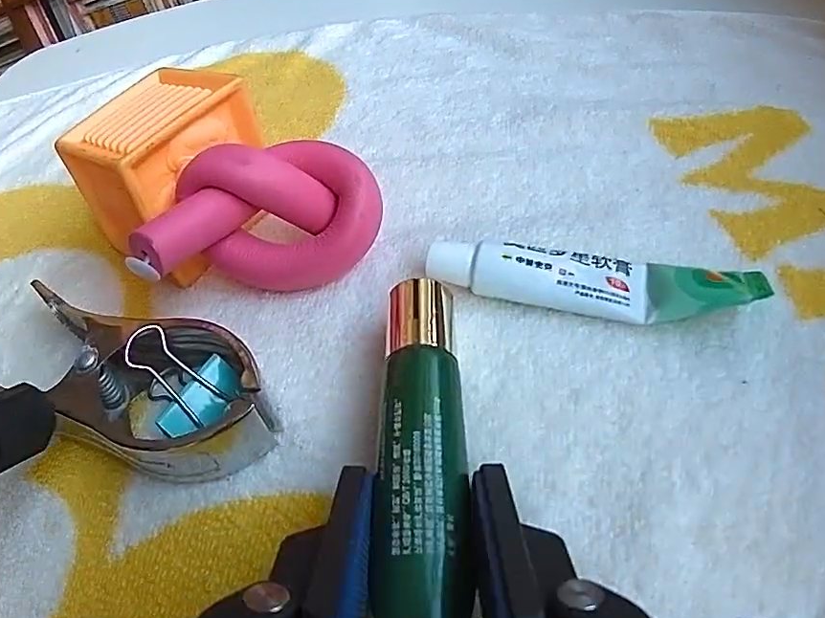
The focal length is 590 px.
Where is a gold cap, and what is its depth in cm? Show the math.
Position in the image: (417, 305)
Edges: (389, 316), (450, 315)
Size in the image = sqrt((450 - 389)^2 + (316 - 315)^2) = 61 px
True size ≈ 1.5 cm
Distance = focal length * true size / size in the image = 590 * 1.5 / 61 = 14.5 cm
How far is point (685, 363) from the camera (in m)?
0.14
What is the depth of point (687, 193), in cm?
17.7
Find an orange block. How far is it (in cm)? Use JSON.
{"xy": [124, 158], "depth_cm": 15.0}
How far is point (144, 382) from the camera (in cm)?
13.9
